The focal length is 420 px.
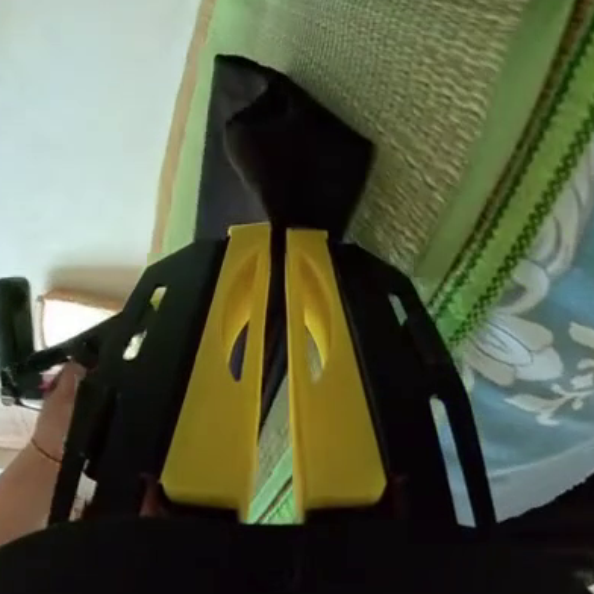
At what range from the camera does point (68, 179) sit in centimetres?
110.5

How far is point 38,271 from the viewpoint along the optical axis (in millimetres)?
1301

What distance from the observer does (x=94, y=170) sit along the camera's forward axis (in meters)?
1.109

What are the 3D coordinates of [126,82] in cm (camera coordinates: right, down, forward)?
(-44.5, -54.8, 95.8)

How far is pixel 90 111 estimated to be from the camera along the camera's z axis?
985 millimetres

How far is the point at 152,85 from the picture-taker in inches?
38.70

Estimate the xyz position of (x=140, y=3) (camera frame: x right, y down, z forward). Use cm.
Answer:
(-38.0, -70.1, 82.9)

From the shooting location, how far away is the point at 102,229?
4.119ft

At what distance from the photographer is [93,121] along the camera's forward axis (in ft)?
3.299

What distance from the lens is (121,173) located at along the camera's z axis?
44.85 inches

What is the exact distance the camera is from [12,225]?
1151mm
